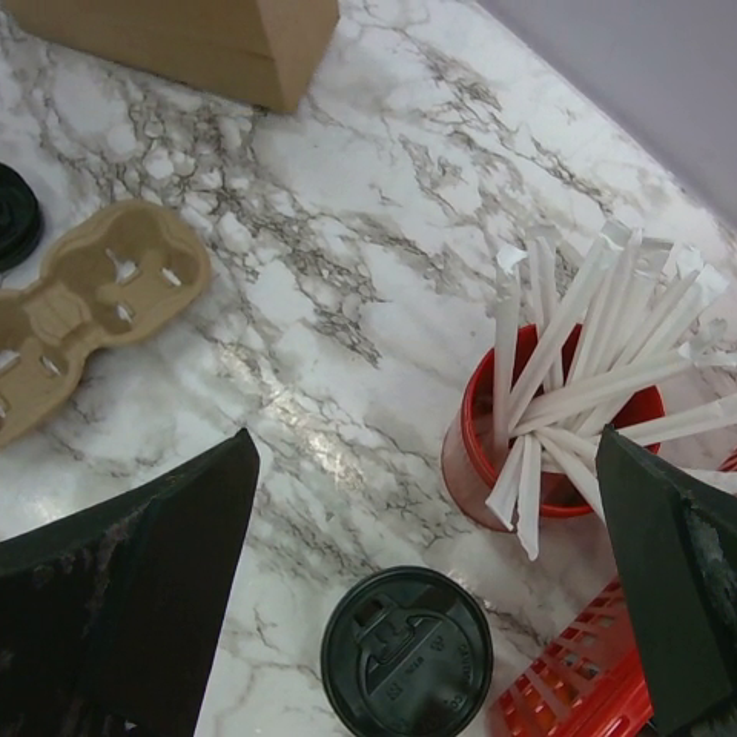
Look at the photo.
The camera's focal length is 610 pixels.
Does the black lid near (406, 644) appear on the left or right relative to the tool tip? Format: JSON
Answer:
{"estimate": "left"}
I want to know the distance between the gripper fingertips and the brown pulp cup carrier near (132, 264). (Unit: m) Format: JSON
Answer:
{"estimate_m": 0.425}
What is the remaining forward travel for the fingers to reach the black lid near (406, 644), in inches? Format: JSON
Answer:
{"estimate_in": 0.4}
